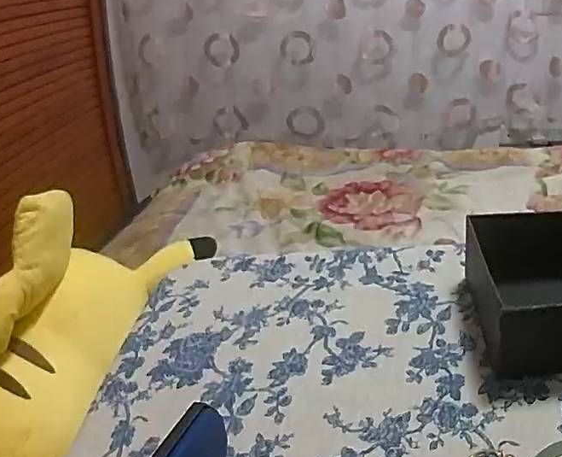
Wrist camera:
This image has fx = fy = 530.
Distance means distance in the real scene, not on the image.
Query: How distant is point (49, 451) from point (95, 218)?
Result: roughly 85 centimetres
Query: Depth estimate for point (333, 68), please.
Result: roughly 215 centimetres
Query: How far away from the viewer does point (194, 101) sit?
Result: roughly 229 centimetres
